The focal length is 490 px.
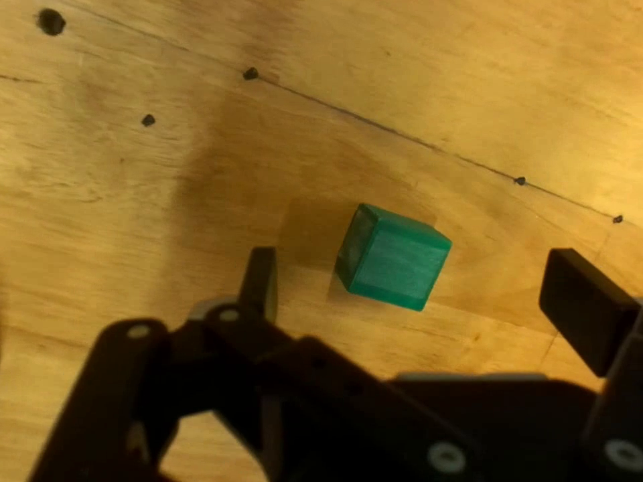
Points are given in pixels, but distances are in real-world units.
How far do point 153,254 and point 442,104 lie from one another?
0.15 m

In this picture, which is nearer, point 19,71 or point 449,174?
point 19,71

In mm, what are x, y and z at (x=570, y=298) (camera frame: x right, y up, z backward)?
(73, -17, -144)

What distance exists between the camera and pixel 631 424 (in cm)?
7.2

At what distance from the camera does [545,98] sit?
23.3 centimetres

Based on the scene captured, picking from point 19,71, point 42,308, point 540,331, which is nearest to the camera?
point 19,71

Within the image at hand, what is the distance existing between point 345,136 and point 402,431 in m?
0.17

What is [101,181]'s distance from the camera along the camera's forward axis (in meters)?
0.21

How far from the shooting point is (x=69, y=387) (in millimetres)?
231

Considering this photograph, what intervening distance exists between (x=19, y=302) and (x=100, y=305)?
3.3 centimetres

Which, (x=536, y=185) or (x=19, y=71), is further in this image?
(x=536, y=185)

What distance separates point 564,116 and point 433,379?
0.19 m

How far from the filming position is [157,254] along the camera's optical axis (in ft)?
0.72

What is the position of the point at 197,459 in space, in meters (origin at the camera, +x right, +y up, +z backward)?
(-0.064, -0.113, -0.253)

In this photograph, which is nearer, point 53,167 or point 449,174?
point 53,167

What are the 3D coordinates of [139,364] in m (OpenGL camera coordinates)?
(-0.035, -0.024, -0.095)

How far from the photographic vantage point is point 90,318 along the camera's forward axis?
0.22 meters

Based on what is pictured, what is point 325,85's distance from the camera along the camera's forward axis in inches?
8.41

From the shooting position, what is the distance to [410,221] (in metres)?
0.22

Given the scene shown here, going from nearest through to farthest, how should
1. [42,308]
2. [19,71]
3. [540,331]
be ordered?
[19,71]
[42,308]
[540,331]

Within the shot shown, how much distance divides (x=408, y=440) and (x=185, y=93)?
176 mm

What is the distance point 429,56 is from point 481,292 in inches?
4.75

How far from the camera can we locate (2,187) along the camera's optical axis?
202 mm
